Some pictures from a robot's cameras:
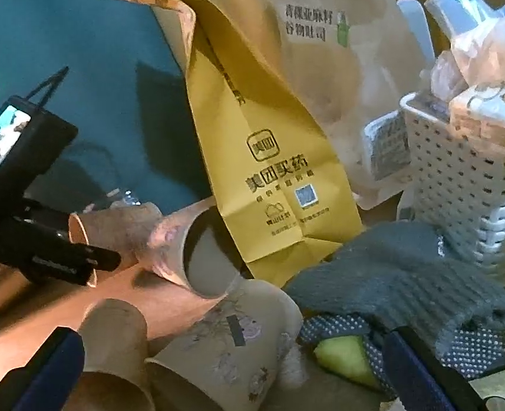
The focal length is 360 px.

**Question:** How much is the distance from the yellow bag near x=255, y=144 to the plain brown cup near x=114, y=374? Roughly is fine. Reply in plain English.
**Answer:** Straight-line distance, the yellow bag near x=255, y=144 to the plain brown cup near x=114, y=374: 7 inches.

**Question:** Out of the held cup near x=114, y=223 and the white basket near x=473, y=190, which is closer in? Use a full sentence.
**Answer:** Comparing the held cup near x=114, y=223 with the white basket near x=473, y=190, the nearer to the camera is the white basket.

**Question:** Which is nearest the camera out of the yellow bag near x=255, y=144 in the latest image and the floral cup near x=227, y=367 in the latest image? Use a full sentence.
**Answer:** Comparing the yellow bag near x=255, y=144 in the latest image with the floral cup near x=227, y=367 in the latest image, the nearer to the camera is the floral cup.

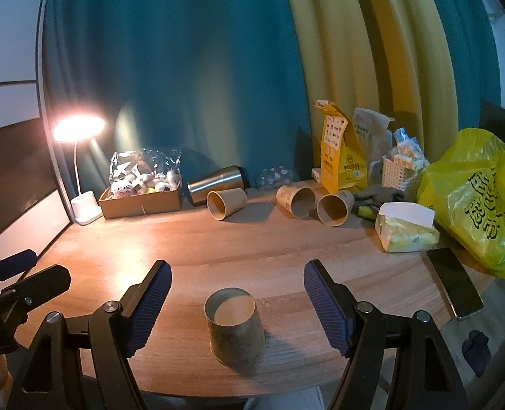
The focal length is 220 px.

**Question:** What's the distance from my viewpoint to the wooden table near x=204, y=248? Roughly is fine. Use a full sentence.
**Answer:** The camera is separated from the wooden table near x=204, y=248 by 17 inches.

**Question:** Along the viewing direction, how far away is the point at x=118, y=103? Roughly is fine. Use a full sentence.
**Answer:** The point at x=118, y=103 appears at a camera distance of 20 inches.

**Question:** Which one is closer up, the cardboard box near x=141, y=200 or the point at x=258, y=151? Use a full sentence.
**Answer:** Comparing the cardboard box near x=141, y=200 with the point at x=258, y=151, the nearer to the camera is the cardboard box near x=141, y=200.

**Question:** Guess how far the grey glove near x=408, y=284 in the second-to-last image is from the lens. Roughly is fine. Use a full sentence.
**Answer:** The z-distance from the camera to the grey glove near x=408, y=284 in the second-to-last image is 6 inches.

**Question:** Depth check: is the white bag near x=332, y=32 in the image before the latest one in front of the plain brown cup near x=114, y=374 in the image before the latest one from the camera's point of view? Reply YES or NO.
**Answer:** NO

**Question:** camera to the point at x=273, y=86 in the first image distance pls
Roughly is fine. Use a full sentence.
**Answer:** The distance from the camera to the point at x=273, y=86 in the first image is 8 inches.

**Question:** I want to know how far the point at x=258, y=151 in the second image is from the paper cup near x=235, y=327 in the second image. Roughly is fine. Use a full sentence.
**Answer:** distance from the point at x=258, y=151 in the second image to the paper cup near x=235, y=327 in the second image is roughly 22 inches

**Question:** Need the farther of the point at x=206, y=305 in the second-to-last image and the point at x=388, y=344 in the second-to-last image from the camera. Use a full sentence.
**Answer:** When the point at x=206, y=305 in the second-to-last image and the point at x=388, y=344 in the second-to-last image are compared by camera distance, the farther is the point at x=206, y=305 in the second-to-last image.

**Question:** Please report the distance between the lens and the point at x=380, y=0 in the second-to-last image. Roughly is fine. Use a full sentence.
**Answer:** The range from the camera to the point at x=380, y=0 in the second-to-last image is 8 inches.

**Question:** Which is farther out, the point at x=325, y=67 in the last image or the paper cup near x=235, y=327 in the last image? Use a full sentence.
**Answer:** Of the point at x=325, y=67 in the last image and the paper cup near x=235, y=327 in the last image, the camera is farther from the point at x=325, y=67 in the last image.

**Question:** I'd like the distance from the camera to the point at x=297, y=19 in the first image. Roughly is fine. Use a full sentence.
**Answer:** Seen from the camera, the point at x=297, y=19 in the first image lies at a depth of 11 inches.

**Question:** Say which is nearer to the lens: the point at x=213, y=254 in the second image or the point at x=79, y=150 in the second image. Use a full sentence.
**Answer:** Between the point at x=79, y=150 in the second image and the point at x=213, y=254 in the second image, the nearer to the camera turns out to be the point at x=213, y=254 in the second image.

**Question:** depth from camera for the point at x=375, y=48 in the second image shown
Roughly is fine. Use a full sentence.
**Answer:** Judging by eye, the point at x=375, y=48 in the second image shown is 20 inches from the camera.

